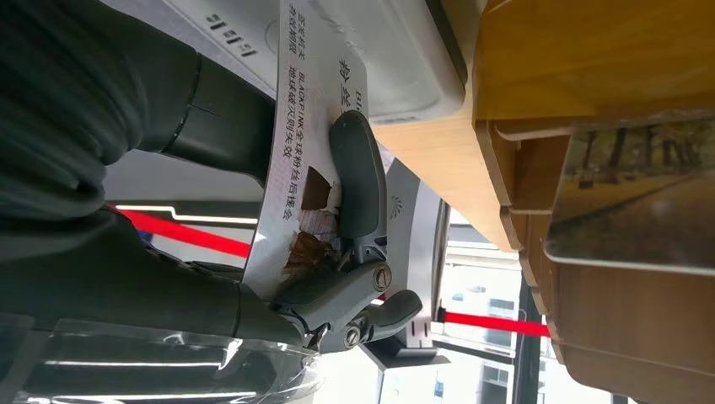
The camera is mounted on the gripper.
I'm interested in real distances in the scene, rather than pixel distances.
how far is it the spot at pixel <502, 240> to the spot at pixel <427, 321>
Somewhere around 91.1 cm.
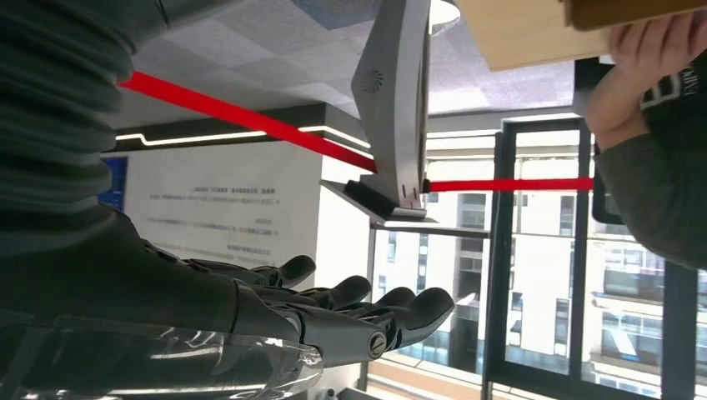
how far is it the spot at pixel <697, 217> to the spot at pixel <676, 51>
Somewhere around 40.9 cm.
